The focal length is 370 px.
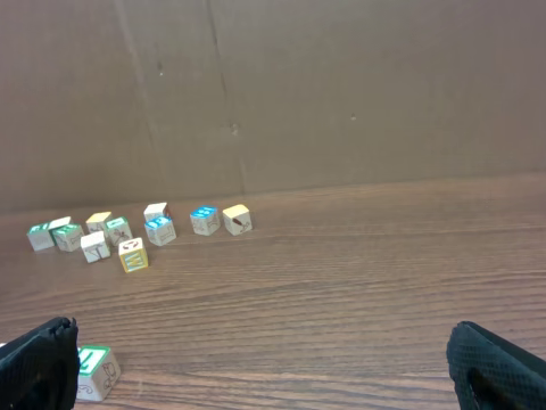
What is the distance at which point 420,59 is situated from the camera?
0.529 meters

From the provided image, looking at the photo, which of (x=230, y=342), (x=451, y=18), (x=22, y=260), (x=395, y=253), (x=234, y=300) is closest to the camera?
(x=230, y=342)

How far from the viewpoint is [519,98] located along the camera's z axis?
20.85 inches

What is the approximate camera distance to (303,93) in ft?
1.890

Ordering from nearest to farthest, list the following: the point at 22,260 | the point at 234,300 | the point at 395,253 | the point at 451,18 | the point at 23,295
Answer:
the point at 234,300
the point at 395,253
the point at 23,295
the point at 451,18
the point at 22,260

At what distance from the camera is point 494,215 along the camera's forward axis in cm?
47.0

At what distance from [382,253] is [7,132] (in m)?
0.716

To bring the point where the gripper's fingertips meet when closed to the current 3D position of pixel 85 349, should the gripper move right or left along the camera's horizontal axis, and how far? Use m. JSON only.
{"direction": "left", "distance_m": 0.163}

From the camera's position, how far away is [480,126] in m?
0.554

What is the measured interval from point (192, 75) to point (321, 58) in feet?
0.671

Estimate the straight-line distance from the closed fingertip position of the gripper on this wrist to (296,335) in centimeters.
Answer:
26.0

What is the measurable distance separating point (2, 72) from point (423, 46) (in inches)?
27.63

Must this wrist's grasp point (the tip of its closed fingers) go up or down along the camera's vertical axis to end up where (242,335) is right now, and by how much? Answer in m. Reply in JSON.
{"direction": "down", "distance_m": 0.089}

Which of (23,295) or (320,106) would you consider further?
(320,106)

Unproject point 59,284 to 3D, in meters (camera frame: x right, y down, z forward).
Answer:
(-0.278, 0.103, 0.478)

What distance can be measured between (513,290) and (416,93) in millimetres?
319

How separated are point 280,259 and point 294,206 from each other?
0.470ft

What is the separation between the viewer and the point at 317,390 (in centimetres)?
28.5

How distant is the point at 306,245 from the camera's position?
0.475 m

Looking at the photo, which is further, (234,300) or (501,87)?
(501,87)

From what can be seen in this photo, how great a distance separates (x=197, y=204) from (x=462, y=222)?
0.417 metres

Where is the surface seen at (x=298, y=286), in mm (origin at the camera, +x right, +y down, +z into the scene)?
(28, 89, 402)

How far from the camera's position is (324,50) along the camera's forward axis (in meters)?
0.543

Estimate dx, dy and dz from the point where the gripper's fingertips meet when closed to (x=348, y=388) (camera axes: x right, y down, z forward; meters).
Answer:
(0.058, 0.106, 0.188)

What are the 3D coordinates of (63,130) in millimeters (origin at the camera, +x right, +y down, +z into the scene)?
(-386, -137, 673)

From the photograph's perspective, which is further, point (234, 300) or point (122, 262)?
point (122, 262)

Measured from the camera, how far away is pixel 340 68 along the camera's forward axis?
0.551 meters
